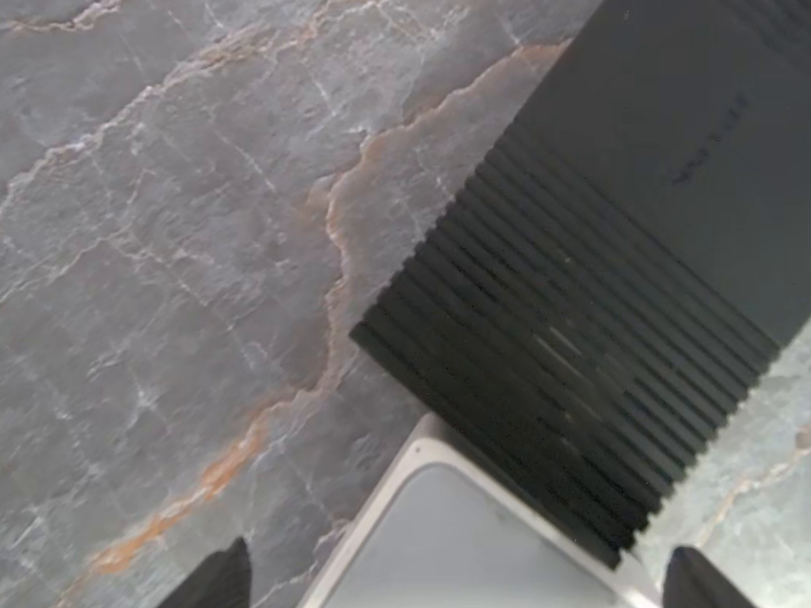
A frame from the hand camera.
Question: Scanning the image from left to right, would you reach the black switch at pixel (x=698, y=187) after or before the gripper?
Answer: After

Question: If the black switch at pixel (x=698, y=187) is the target, which direction of camera turn would correct the aim, right or left?
Answer: Right

